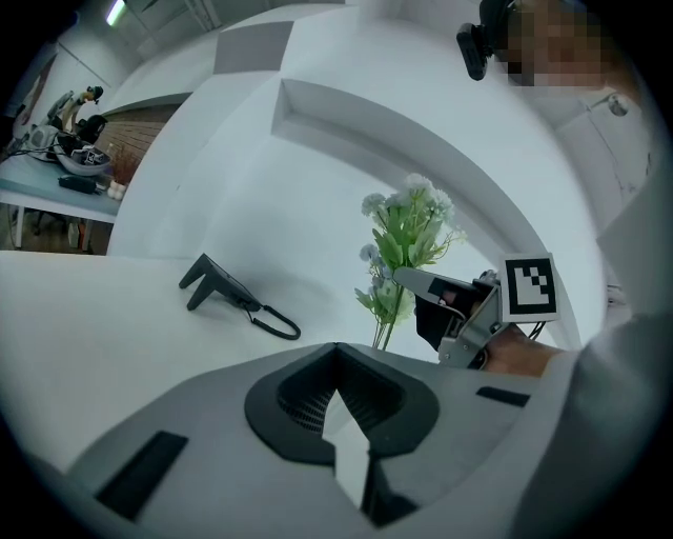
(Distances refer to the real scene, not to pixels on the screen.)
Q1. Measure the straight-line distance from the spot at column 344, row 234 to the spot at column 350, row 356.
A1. 17.2 in.

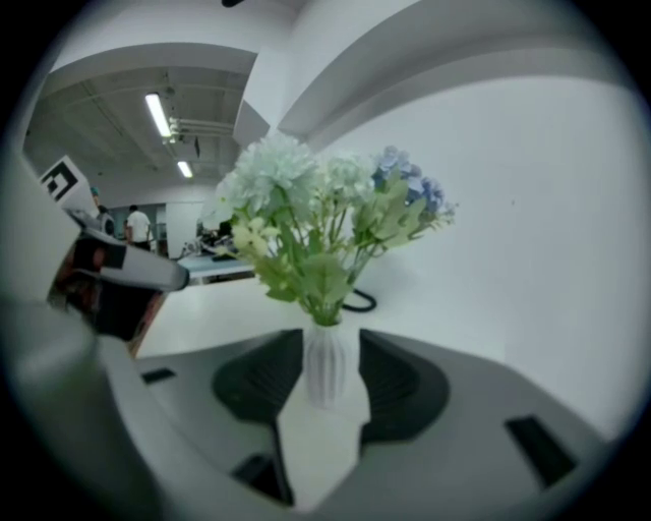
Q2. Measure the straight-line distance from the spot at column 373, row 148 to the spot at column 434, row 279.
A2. 15.7 in.

